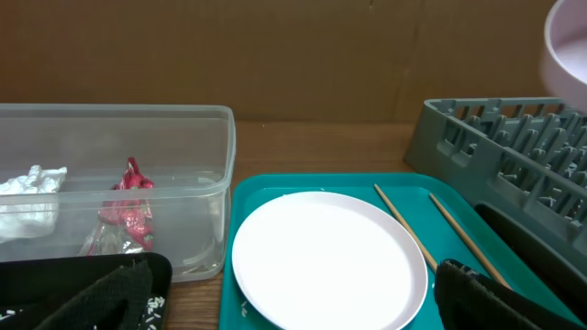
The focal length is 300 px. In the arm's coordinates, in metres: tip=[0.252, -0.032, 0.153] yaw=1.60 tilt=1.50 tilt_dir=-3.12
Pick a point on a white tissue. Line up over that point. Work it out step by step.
White tissue: pixel (27, 219)
Going straight down, the gripper lands: below the picture
Gap right in the picture ≈ -0.189 m
Gap up in the picture ≈ 0.102 m
Picture right, in the arm's axes = (cos(yaw), sin(yaw)) = (cos(1.60), sin(1.60)) = (-0.029, 1.000)
Picture up, in the arm's axes = (-sin(yaw), cos(yaw)) = (-1.000, -0.029)
Move = gap right × picture right + gap up × picture up = -0.189 × (-0.029, 1.000) + 0.102 × (-1.000, -0.029) = (-0.097, -0.192) m
Target = tip + move = (0.252, -0.032) + (-0.097, -0.192) = (0.155, -0.224) m
Distance to move = √((-0.097)² + (-0.192)²) = 0.215 m
Lined up before the move (within 0.02 m)? 0.215 ≥ 0.02, so no
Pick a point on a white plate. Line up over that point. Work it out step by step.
White plate: pixel (331, 273)
Going straight down, the gripper lands: below the picture
Gap right in the picture ≈ 0.050 m
Gap up in the picture ≈ 0.132 m
Picture right, in the arm's axes = (cos(yaw), sin(yaw)) = (cos(1.60), sin(1.60)) = (-0.029, 1.000)
Picture up, in the arm's axes = (-sin(yaw), cos(yaw)) = (-1.000, -0.029)
Move = gap right × picture right + gap up × picture up = 0.050 × (-0.029, 1.000) + 0.132 × (-1.000, -0.029) = (-0.133, 0.046) m
Target = tip + move = (0.252, -0.032) + (-0.133, 0.046) = (0.119, 0.014) m
Distance to move = √((-0.133)² + 0.046²) = 0.141 m
Lined up before the move (within 0.02 m)? 0.141 ≥ 0.02, so no
